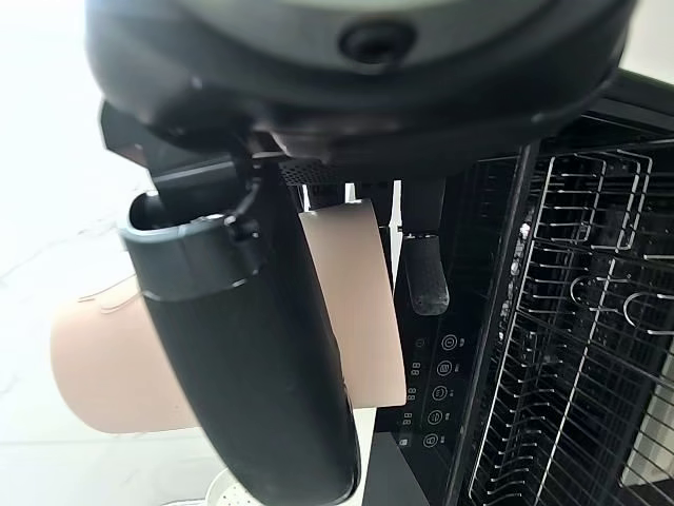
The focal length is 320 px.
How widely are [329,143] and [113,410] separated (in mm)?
116

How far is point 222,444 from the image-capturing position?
7.4cm

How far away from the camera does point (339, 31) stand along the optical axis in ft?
0.138

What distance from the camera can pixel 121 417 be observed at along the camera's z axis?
10.9 centimetres

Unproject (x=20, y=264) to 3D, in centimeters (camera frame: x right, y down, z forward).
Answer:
(-52.7, -0.3, 52.3)

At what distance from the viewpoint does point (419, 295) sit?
13.4cm

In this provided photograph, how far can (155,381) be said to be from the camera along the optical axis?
108 millimetres

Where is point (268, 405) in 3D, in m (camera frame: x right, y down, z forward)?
(-0.015, 0.030, 0.069)

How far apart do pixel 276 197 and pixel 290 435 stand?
0.054 m

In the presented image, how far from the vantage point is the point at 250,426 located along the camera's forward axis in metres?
0.071

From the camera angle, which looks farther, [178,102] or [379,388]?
[379,388]

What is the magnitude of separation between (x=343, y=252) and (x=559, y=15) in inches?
2.84

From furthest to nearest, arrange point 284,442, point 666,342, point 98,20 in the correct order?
point 666,342, point 284,442, point 98,20

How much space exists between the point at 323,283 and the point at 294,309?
0.112 ft

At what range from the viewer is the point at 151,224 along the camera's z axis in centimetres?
6.1

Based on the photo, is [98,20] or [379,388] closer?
[98,20]

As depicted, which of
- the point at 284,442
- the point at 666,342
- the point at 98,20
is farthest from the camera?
the point at 666,342

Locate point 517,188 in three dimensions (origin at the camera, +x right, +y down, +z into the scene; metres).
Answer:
(0.156, -0.066, 0.270)

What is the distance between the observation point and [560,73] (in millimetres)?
46

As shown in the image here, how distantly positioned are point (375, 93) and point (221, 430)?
75 millimetres

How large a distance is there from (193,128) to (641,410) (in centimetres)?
55.3

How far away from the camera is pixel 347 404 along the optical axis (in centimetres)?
8.4

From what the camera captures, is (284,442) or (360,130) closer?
(360,130)
